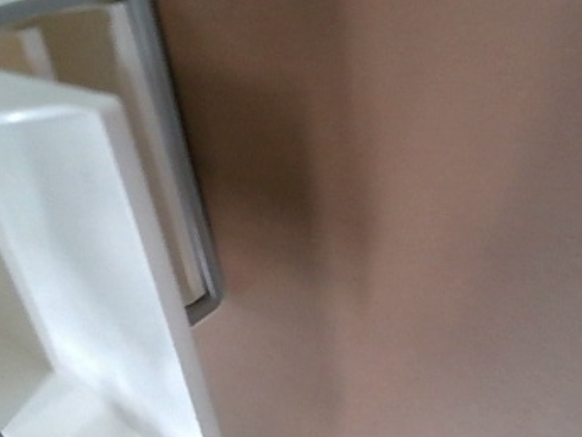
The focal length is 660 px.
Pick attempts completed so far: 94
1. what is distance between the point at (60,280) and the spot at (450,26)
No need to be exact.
28 centimeters.
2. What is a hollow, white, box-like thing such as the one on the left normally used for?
A hollow, box-like thing like that is normally used to hold or store items, though it's hard to tell exactly what this one is.
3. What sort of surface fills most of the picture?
Most of the picture is a plain, smooth brown surface with soft shadows on it.
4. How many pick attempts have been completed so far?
So far, 94 pick attempts have been completed.
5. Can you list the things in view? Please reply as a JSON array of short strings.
["white plastic-looking frame or bin", "grey rounded edge or rim", "plain brown surface"]
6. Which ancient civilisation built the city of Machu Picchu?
The Inca
